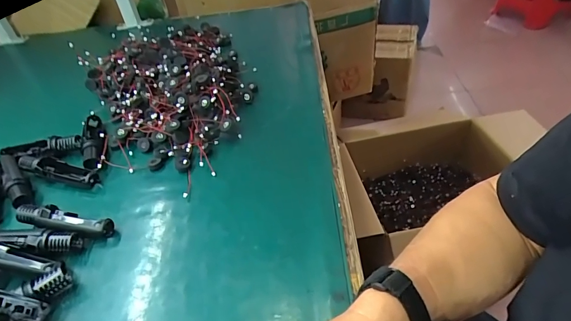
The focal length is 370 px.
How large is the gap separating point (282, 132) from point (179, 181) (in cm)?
16.8

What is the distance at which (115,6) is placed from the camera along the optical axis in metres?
0.878

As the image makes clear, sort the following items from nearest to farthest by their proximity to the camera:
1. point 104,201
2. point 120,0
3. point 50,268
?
point 50,268
point 104,201
point 120,0

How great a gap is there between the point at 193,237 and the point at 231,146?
15.6 cm

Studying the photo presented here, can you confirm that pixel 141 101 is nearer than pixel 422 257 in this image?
No

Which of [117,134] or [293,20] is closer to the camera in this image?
[117,134]

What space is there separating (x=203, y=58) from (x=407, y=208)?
0.815 meters

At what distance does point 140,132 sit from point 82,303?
0.250 m

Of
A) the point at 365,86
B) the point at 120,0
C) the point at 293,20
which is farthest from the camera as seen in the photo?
the point at 365,86

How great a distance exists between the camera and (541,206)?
1.004 feet

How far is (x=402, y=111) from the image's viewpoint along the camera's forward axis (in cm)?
180.3

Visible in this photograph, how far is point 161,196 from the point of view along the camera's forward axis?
18.59 inches

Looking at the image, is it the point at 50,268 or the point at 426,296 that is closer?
the point at 426,296

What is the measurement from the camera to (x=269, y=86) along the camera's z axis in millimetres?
651

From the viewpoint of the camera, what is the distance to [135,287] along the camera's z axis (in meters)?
0.386

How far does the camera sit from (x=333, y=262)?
0.381m

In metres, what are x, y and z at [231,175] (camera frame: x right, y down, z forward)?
(-0.072, 0.020, 0.485)

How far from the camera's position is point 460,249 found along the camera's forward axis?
314 millimetres

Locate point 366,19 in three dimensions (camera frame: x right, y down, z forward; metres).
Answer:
(0.268, -0.465, 1.205)

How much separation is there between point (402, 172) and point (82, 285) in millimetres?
1096

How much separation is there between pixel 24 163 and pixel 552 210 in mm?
632

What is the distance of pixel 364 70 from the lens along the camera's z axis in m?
1.335

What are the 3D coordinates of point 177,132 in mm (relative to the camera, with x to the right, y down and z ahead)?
(-158, -42, 537)
